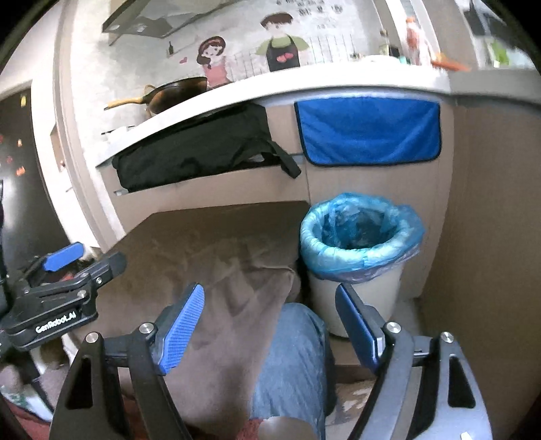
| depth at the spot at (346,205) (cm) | 47.5 |
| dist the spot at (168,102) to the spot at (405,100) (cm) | 87.2 |
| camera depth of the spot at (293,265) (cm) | 35.3 |
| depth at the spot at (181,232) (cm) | 53.4 |
